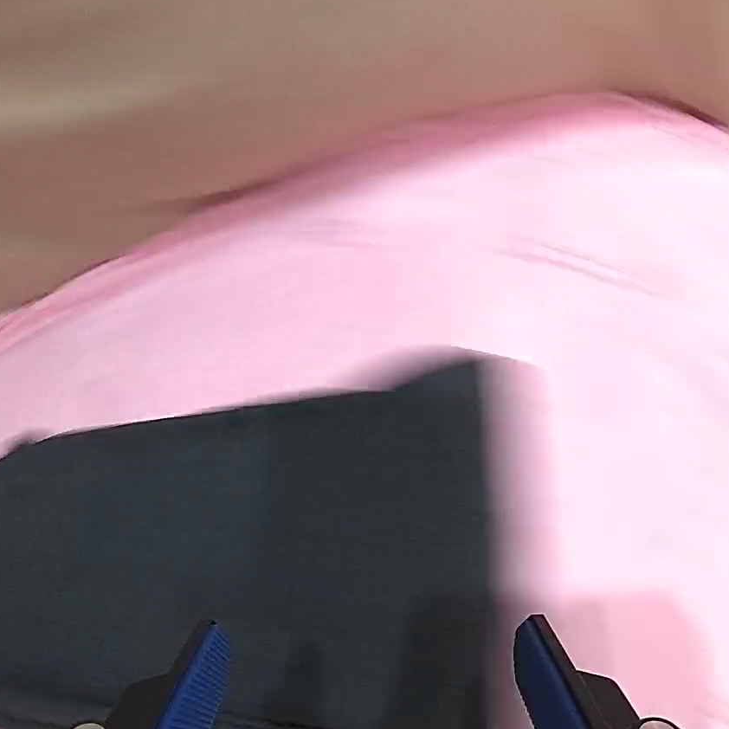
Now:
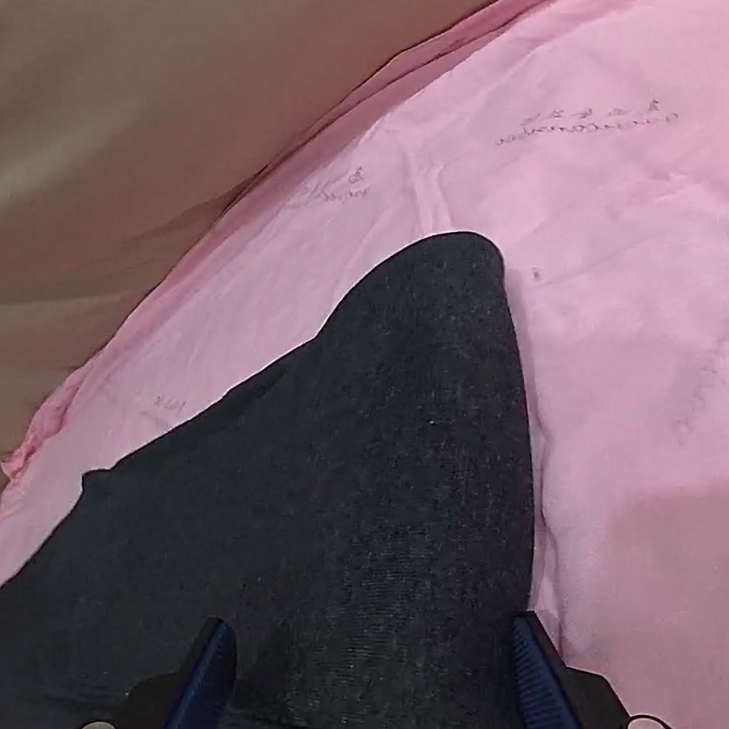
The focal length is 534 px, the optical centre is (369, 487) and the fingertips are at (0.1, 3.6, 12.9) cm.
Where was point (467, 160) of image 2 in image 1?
[477, 258]
